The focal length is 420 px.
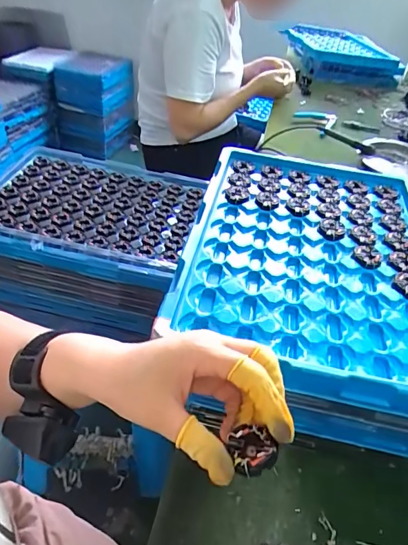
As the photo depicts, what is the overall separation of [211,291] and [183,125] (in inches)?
28.99

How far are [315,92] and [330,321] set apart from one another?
0.98m

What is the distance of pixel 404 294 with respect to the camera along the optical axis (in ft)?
1.39

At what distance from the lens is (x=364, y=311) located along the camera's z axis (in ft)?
1.32

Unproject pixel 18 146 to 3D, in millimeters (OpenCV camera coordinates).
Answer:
(-860, -582, 1940)

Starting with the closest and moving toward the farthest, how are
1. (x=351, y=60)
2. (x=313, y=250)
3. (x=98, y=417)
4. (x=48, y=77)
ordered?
(x=313, y=250), (x=98, y=417), (x=351, y=60), (x=48, y=77)

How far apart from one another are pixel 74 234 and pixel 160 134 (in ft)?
1.83

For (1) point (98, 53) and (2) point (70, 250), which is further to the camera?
(1) point (98, 53)

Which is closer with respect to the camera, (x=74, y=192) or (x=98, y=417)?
(x=74, y=192)

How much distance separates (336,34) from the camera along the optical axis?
1.36 meters

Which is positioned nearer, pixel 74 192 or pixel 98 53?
pixel 74 192

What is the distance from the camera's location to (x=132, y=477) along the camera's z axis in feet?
3.30

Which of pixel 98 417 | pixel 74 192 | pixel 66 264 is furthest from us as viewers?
pixel 98 417

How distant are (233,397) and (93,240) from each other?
0.43 meters

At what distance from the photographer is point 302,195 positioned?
0.54 metres

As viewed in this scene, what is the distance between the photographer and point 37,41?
8.061 ft

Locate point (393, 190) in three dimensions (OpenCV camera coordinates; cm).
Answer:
(25.3, -10.9, 55.9)

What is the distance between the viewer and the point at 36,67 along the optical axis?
216.5 centimetres

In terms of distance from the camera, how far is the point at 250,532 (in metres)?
0.34

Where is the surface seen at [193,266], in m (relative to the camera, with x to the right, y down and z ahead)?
(-0.011, -0.006, 0.420)

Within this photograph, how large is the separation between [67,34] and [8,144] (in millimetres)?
920

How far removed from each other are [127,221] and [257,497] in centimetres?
48.0

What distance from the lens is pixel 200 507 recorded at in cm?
34.8
